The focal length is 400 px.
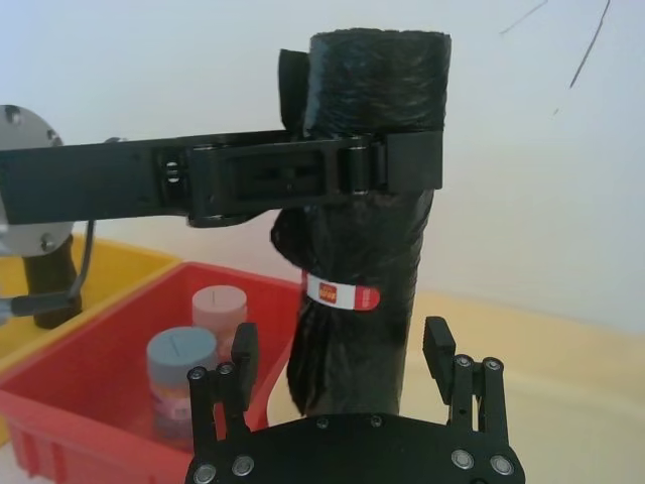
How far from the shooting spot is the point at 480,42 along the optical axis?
15.73 inches

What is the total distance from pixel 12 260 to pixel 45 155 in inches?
16.20

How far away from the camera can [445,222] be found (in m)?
0.460

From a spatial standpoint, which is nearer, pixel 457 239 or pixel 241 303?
pixel 241 303

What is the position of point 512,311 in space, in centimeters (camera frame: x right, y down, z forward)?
(20.2, 7.4, 42.2)

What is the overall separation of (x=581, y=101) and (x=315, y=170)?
1.301 ft

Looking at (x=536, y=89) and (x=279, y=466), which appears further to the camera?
(x=536, y=89)

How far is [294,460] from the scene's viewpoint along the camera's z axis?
10.0 centimetres

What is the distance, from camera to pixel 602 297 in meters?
0.441

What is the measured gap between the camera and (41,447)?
10.29 inches

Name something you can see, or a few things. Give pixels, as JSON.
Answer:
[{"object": "narrow red-and-white label band", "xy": [343, 292]}]

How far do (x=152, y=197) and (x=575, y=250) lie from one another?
1.485ft

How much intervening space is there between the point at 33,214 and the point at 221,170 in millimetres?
69

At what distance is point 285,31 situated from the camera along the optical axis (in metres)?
0.443

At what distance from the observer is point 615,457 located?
1.133 ft

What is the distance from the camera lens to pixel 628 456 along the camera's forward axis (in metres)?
0.348

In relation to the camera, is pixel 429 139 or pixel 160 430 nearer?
pixel 429 139

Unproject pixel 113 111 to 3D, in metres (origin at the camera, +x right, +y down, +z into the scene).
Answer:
(-0.281, -0.174, 0.529)
